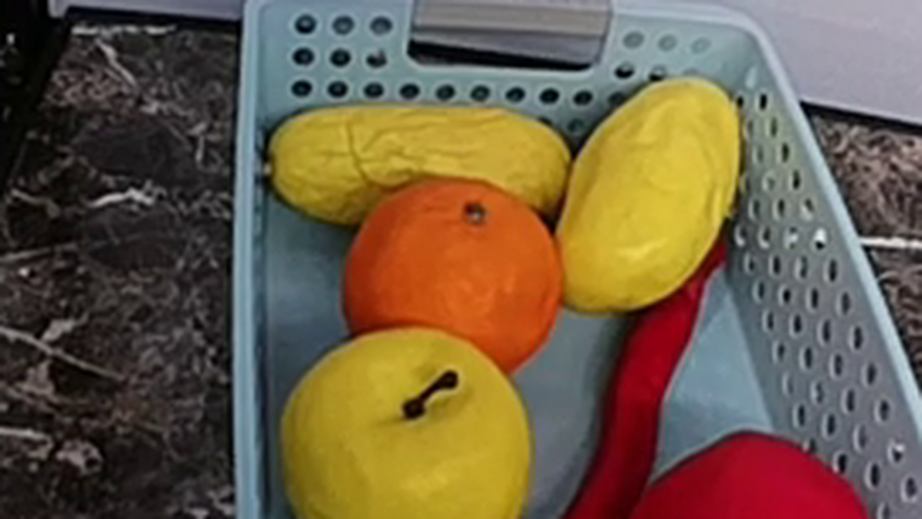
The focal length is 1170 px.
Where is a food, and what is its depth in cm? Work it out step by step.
Position in the image: (455, 266)
Edge pixels: (353, 243), (560, 293)
Size in the image = sqrt((560 - 353)**2 + (293 - 243)**2) = 213 px
Physical size ~ 7.2 cm
Depth = focal length * physical size / size in the image = 1170 * 7.2 / 213 = 39.5 cm
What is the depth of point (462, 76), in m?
0.46
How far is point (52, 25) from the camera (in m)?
0.56
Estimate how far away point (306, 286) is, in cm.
44.0
